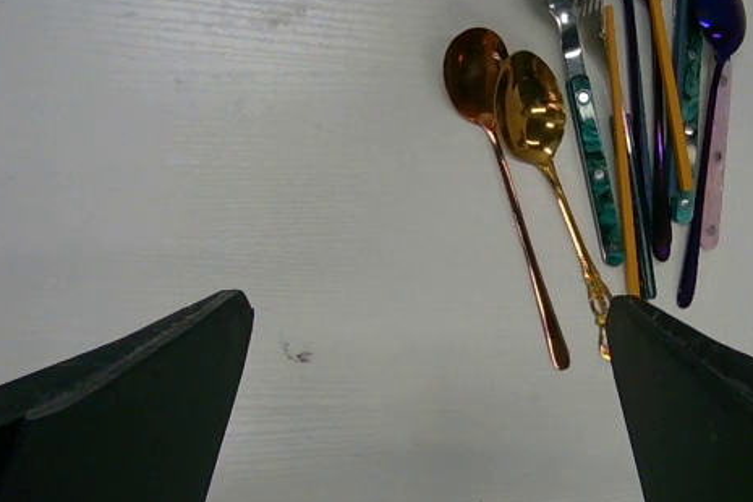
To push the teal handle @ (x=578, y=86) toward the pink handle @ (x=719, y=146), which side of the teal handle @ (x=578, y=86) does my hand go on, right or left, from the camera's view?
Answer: left
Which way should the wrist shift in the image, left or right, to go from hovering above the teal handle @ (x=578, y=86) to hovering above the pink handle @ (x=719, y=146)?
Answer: right
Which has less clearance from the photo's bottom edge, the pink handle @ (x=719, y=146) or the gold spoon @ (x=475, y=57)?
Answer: the pink handle
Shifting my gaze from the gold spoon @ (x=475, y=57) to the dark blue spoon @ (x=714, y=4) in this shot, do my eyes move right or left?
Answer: right
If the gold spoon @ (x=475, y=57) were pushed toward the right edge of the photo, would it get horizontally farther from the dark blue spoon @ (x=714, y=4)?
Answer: no
